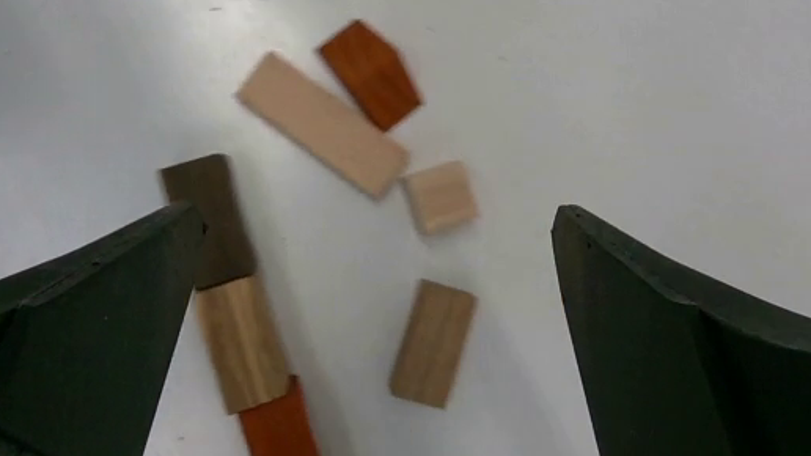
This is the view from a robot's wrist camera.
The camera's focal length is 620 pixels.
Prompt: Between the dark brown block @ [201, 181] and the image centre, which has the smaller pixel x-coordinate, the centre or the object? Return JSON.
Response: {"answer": "the object"}

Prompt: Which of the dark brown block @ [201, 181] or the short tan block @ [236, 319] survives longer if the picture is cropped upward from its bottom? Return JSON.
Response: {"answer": "the dark brown block"}

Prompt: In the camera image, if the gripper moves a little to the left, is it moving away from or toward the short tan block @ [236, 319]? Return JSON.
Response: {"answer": "toward"}

